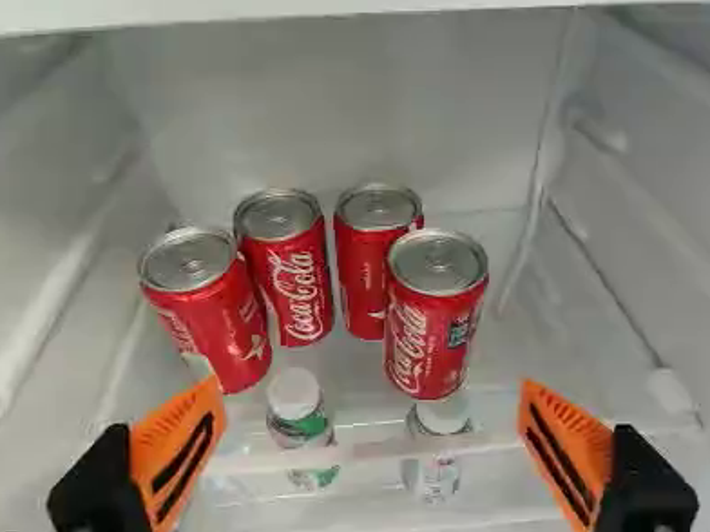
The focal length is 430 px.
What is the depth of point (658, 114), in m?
0.28
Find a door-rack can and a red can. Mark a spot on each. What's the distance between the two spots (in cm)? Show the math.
Door-rack can: at (375, 214), depth ≈ 26.5 cm
Red can: at (439, 270), depth ≈ 23.0 cm
Difference in the image plane ≈ 5.0 cm
Depth difference = 26.5 - 23.0 = 3.5 cm
Distance = sqrt(difference in the image plane^2 + depth difference^2) = sqrt(5.0^2 + 3.5^2) = 6.1 cm
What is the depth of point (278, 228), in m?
0.26
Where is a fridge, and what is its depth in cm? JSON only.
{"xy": [640, 71], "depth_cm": 29.7}
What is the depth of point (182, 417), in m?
0.16
